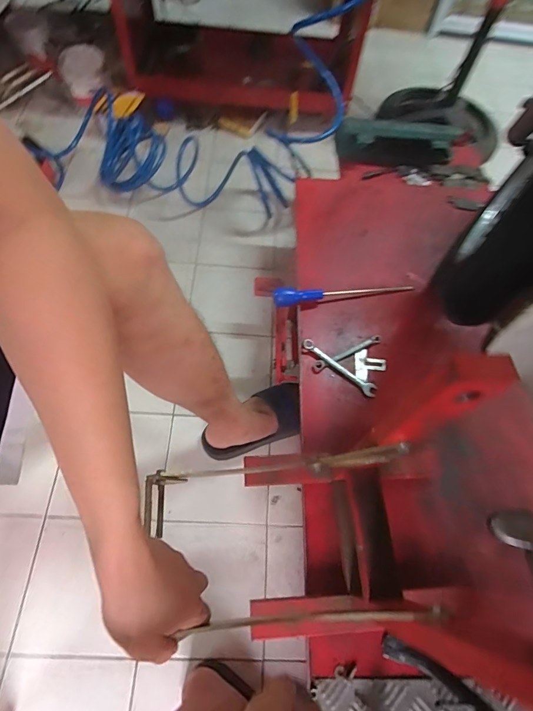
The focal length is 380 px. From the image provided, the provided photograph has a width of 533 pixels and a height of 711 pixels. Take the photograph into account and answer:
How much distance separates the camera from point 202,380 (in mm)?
510

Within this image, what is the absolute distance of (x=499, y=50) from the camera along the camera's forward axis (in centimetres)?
117.3

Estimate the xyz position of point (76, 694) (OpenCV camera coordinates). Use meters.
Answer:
(-0.287, 0.510, 0.570)

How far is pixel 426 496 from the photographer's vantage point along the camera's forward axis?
1.847ft

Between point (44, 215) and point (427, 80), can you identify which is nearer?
point (44, 215)

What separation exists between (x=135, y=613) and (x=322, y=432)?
15.56 inches

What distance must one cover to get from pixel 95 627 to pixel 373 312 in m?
0.71

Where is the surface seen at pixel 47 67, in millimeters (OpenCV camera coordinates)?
(-618, -810, 1066)

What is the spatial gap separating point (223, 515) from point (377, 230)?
658 mm

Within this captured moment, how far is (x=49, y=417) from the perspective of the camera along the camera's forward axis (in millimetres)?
264

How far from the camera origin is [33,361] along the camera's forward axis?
254 millimetres

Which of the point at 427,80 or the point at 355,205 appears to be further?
the point at 427,80

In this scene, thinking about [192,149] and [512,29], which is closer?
[192,149]

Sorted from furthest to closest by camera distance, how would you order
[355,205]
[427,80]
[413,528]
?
[427,80] > [355,205] > [413,528]

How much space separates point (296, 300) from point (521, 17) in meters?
1.38

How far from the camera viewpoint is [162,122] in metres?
1.06

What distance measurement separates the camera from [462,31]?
1.20m

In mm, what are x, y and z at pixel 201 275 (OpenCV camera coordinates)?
(-163, -201, 945)

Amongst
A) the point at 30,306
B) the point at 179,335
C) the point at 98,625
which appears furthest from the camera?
the point at 98,625

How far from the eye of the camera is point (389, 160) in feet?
2.75

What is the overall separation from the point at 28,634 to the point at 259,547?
1.267 ft

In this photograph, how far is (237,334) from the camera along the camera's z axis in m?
0.88

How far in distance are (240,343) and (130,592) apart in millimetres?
630
